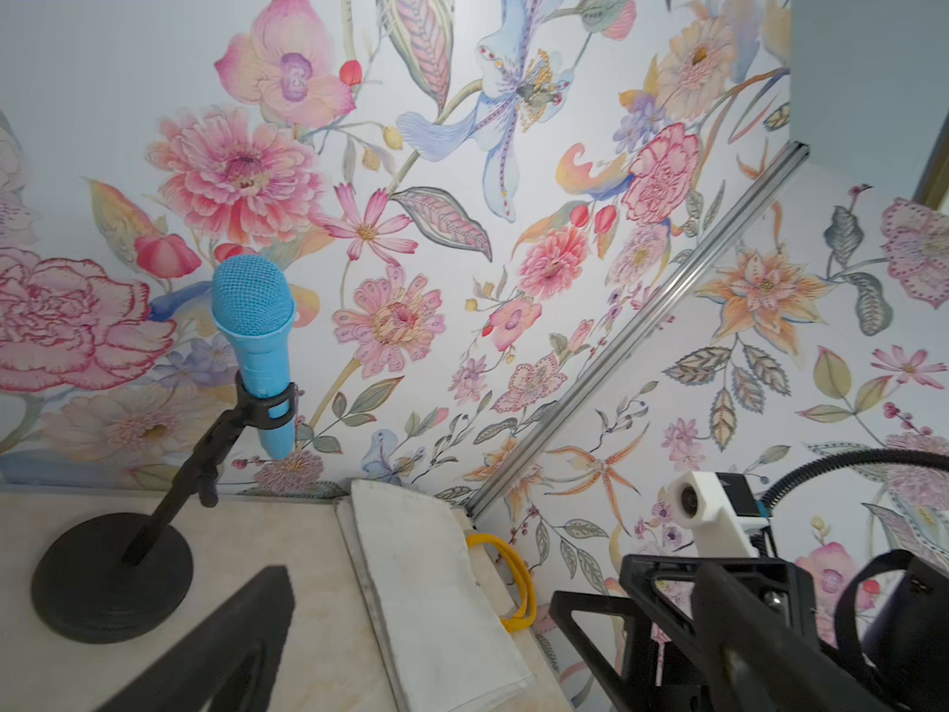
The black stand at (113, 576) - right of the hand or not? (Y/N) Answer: N
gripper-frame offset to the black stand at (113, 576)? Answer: left by 32.4 cm / down by 22.7 cm / forward by 17.2 cm
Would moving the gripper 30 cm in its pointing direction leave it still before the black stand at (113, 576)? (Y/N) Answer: N
